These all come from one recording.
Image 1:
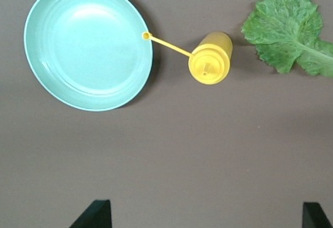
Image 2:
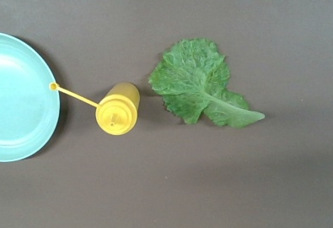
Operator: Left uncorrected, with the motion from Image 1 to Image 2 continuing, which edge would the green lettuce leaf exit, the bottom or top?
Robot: bottom
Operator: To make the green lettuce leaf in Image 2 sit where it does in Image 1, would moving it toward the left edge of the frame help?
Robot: no
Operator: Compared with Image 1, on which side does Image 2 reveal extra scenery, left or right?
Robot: right
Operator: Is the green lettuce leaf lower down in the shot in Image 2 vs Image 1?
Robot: yes
